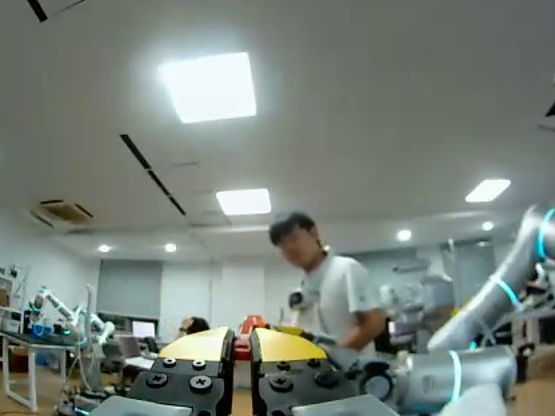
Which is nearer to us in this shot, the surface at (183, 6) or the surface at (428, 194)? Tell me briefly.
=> Closer: the surface at (183, 6)
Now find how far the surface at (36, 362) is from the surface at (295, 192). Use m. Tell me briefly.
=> I get 5.28 m.
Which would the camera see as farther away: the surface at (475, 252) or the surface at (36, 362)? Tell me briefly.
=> I'd go with the surface at (475, 252).
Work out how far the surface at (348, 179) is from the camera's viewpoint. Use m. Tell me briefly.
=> I'd say 3.14 m.
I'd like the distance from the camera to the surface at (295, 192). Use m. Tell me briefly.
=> About 3.37 m from the camera.
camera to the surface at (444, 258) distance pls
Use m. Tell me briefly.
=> Looks like 5.16 m.
